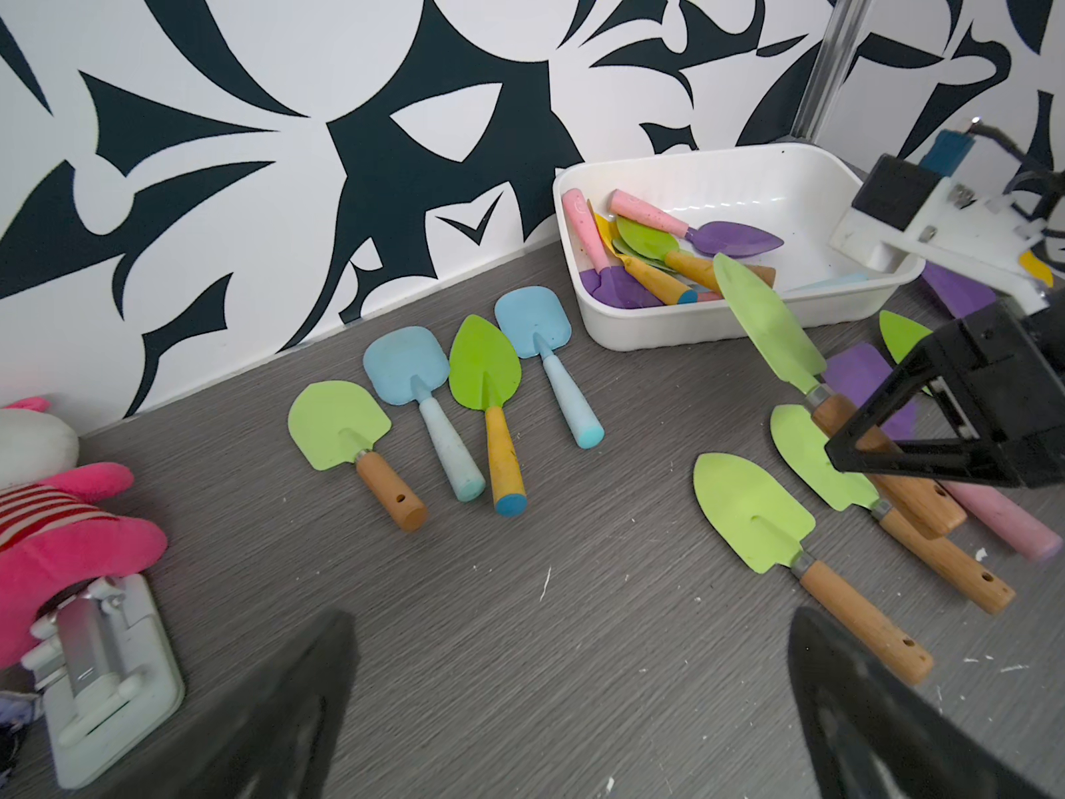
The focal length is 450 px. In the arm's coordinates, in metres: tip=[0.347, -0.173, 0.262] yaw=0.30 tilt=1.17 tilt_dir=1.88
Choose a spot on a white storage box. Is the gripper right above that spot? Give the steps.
White storage box: at (705, 322)
Where the gripper would land: (572, 734)
Error right in the image ≈ 0.133 m
Error up in the image ≈ 0.289 m
Image right, in the arm's axes = (cos(yaw), sin(yaw)) = (cos(0.30), sin(0.30)) = (0.955, 0.296)
Image up, in the arm's axes = (-sin(yaw), cos(yaw)) = (-0.296, 0.955)
Move = error right × image right + error up × image up = 0.133 × (0.955, 0.296) + 0.289 × (-0.296, 0.955) = (0.041, 0.315) m
Target = tip + move = (0.347, -0.173) + (0.041, 0.315) = (0.388, 0.142) m
Distance to move = √(0.041² + 0.315²) = 0.318 m
Lined up (within 0.02 m)? 0.318 ≥ 0.02, so no
